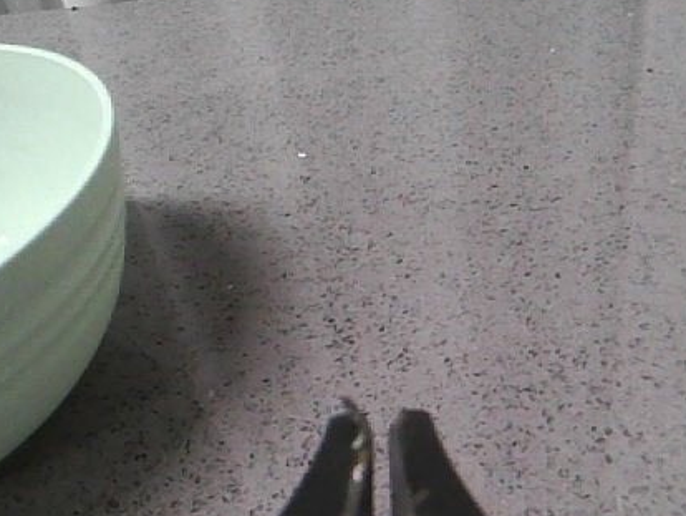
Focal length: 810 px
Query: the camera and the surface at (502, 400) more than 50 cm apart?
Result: No.
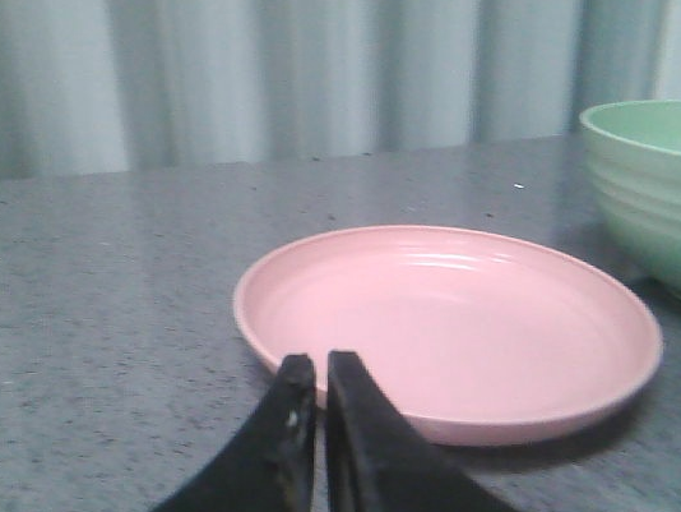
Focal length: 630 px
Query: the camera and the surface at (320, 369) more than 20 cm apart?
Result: Yes.
